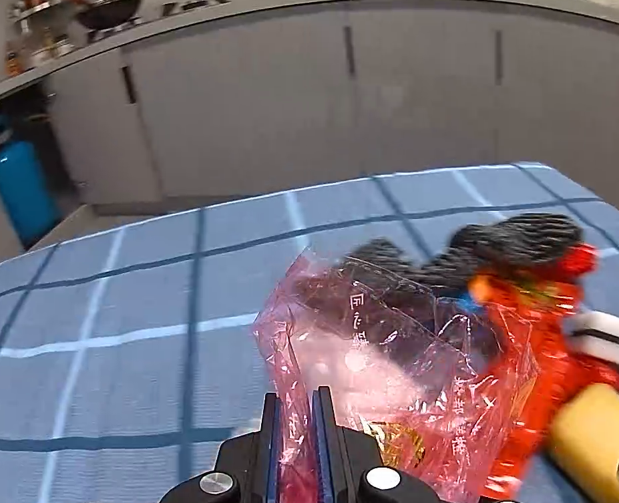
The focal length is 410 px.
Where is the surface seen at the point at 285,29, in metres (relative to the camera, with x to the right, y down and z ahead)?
(-0.066, -0.683, 1.131)

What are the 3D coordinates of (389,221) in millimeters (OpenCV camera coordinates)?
(81, -31, 413)

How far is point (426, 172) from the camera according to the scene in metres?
0.505

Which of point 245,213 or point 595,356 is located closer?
point 595,356

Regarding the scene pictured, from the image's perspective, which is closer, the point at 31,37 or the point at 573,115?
the point at 573,115

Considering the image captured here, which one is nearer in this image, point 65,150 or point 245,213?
point 245,213

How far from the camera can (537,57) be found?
961 mm

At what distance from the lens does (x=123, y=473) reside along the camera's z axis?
21.0cm

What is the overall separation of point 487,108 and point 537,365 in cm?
109.9

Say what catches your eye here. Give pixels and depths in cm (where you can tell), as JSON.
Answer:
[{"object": "pink see-through plastic bag", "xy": [376, 369]}, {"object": "blue checked table", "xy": [63, 343], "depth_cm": 32.0}, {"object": "red foil wrapper", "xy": [537, 376], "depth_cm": 20.2}, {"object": "blue gas cylinder", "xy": [19, 182], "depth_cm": 142.2}, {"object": "gold wrapper", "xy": [396, 443]}, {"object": "yellow sponge", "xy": [607, 449], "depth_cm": 15.6}]

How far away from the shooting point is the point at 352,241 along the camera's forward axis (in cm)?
39.0

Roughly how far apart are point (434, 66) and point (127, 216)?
1391mm

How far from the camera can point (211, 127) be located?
4.549 feet

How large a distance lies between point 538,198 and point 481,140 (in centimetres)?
81.7

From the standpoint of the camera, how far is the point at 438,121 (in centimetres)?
117.4

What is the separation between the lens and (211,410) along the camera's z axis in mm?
250

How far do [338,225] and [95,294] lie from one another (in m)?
0.258

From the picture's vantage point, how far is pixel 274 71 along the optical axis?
3.995 feet
